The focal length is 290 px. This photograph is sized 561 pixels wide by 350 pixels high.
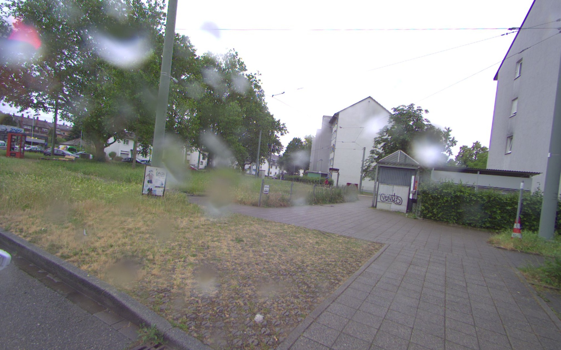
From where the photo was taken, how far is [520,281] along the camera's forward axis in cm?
530

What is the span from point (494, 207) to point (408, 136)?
28.6 m

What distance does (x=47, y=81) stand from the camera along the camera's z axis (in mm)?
30403

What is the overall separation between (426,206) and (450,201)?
928mm

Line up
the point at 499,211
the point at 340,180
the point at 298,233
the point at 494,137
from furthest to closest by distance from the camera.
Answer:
the point at 340,180, the point at 494,137, the point at 499,211, the point at 298,233

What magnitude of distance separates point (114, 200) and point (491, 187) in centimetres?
1413

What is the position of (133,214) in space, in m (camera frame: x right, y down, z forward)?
(-3.69, 0.75, 7.19)

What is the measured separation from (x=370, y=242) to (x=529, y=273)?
304cm

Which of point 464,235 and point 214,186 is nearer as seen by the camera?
point 464,235

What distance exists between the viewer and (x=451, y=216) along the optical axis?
11.9m

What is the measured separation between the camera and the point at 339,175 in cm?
5465

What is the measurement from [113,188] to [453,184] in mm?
12869

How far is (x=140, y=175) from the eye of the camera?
54.8 ft

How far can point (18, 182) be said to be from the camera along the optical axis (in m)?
7.21

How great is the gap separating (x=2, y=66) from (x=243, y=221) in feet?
93.5

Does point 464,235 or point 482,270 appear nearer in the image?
point 482,270

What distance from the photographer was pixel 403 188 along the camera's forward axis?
1538 centimetres

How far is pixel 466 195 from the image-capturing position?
11592 mm

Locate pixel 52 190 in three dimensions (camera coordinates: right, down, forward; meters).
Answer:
(-5.65, 0.17, 7.11)

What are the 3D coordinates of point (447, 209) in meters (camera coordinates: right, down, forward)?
(6.92, 1.08, 12.06)

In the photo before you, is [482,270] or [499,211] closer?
[482,270]

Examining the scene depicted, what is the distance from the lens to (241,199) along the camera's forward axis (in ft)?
40.4

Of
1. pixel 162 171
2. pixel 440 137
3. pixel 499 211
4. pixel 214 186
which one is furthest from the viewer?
pixel 440 137
